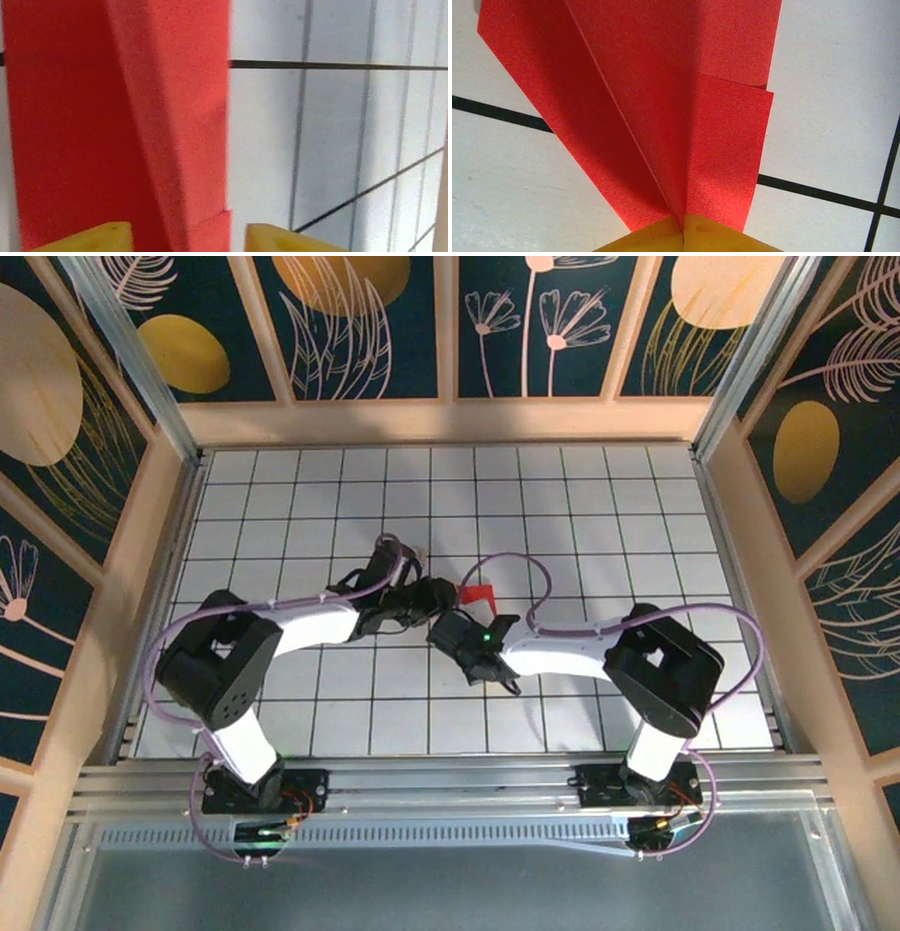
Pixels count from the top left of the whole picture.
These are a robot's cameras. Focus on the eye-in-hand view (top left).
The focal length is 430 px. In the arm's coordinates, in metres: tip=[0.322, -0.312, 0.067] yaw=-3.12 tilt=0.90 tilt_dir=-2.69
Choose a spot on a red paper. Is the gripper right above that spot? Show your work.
Red paper: at (106, 152)
Spot straight below the gripper: (51, 184)
Gap right in the image ≈ 0.020 m
Gap up in the image ≈ 0.007 m
Image right, in the arm's axes = (cos(yaw), sin(yaw)) = (cos(-3.12), sin(-3.12)) = (-1.000, -0.022)
Image up, in the arm's axes = (-sin(yaw), cos(yaw)) = (0.022, -1.000)
Move = gap right * image right + gap up * image up = 0.020 * (-1.000, -0.022) + 0.007 * (0.022, -1.000) = (-0.020, -0.007) m
Goal = tip + move = (0.322, -0.312) + (-0.020, -0.007) = (0.302, -0.319) m
Distance to move = sqrt((-0.020)^2 + (-0.007)^2) = 0.021 m
Lined up (within 0.02 m)? 0.021 >= 0.02, so no
